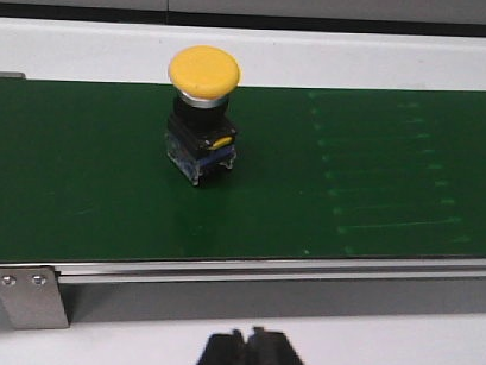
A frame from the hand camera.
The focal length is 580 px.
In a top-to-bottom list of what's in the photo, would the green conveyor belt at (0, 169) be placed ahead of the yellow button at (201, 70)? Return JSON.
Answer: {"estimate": "no"}
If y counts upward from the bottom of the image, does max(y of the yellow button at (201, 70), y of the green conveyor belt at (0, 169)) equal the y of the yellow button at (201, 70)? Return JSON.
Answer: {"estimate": "yes"}
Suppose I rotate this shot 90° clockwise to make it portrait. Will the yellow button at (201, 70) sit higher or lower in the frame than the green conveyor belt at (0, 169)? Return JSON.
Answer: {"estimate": "lower"}
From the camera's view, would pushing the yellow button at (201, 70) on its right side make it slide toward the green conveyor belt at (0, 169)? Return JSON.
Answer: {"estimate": "yes"}
